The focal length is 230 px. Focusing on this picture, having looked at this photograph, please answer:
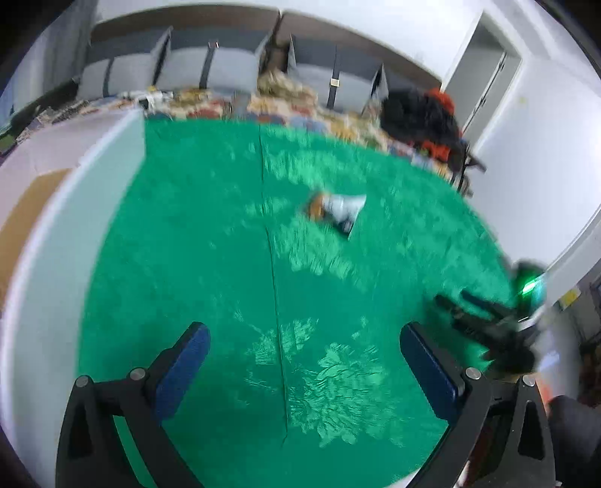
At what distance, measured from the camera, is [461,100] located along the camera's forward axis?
186.9 centimetres

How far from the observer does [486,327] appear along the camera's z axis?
7.53 inches

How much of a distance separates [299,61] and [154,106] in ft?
2.594

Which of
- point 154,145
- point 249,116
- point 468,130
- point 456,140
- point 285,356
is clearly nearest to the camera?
point 285,356

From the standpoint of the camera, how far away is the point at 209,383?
16.9 centimetres

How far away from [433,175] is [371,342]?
71.9 cm

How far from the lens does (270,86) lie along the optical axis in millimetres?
954

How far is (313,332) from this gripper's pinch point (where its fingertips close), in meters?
0.110

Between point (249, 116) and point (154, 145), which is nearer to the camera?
point (154, 145)

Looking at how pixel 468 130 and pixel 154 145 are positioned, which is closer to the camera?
pixel 154 145

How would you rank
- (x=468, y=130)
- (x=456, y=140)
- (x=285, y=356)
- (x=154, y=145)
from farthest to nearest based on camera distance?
(x=468, y=130) > (x=456, y=140) > (x=154, y=145) > (x=285, y=356)

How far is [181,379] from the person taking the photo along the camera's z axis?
0.075m

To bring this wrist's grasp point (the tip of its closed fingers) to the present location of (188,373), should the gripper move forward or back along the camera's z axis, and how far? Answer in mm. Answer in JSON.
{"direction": "back", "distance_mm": 48}

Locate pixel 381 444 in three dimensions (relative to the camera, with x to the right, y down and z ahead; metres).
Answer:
(0.078, 0.188, 0.167)

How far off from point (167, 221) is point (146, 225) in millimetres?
29

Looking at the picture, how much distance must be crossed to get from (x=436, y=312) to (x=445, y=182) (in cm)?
63.6

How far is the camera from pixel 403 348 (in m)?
0.107

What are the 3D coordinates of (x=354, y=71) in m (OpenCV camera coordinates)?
(0.294, -1.088, 1.000)

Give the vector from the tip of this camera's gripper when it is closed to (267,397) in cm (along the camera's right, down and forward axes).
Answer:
(-3.1, 8.9, 4.6)

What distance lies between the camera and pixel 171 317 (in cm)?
19.3

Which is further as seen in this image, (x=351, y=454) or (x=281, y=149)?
(x=281, y=149)

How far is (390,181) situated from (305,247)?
1.156 ft

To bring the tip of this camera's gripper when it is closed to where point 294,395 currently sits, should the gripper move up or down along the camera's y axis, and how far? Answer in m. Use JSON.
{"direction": "down", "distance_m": 0.090}

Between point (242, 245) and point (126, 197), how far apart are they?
0.204 metres

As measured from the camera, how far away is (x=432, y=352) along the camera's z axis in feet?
0.259

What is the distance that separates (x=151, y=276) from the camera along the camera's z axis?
21.0cm

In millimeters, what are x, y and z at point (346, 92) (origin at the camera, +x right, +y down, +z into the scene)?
(246, -952, 1070)
